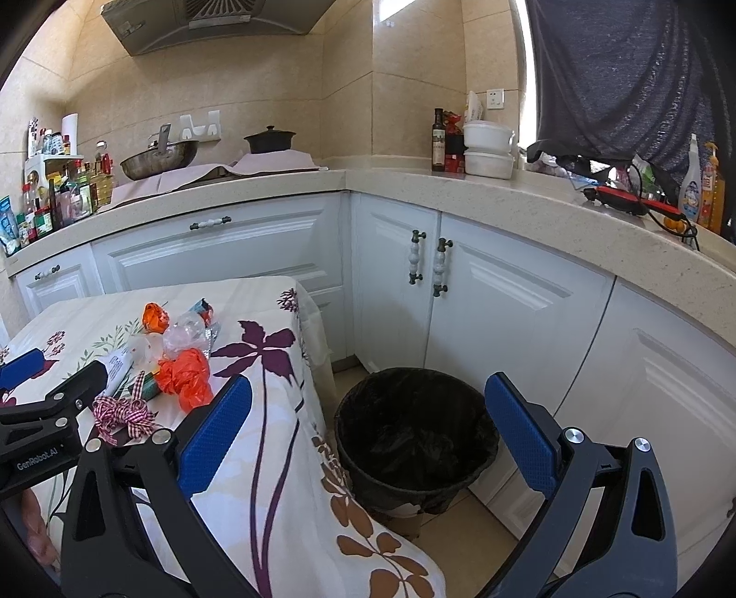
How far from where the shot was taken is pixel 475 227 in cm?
44.4

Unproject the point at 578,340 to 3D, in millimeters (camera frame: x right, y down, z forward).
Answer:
(289, 60, 310)

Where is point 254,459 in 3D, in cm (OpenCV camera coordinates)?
(-9.1, 12.9, 18.5)

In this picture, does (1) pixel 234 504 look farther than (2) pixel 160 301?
No

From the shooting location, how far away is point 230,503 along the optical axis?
14.6 cm

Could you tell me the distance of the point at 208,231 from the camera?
0.667 m

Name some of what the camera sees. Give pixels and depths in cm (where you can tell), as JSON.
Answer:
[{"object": "ribbon", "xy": [121, 412]}, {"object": "black-lined bin", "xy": [416, 441], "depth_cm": 53.2}, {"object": "dark cloth", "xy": [622, 78]}]

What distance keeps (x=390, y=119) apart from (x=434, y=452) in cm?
98.6

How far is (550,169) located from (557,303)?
657 mm

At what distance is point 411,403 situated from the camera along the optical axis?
0.547 m

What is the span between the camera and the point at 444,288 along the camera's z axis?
544mm

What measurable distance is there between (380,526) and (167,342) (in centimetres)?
32.6

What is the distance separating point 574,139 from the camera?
2.135 ft

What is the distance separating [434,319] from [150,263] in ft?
2.497

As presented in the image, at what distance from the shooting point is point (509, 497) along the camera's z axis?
455mm

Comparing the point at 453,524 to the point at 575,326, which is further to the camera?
the point at 453,524

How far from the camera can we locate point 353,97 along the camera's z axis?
87.6cm

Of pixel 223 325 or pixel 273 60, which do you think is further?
pixel 273 60
